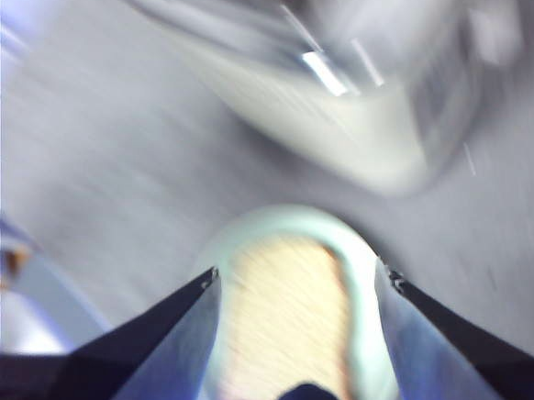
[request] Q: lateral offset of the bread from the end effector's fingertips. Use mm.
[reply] left 6
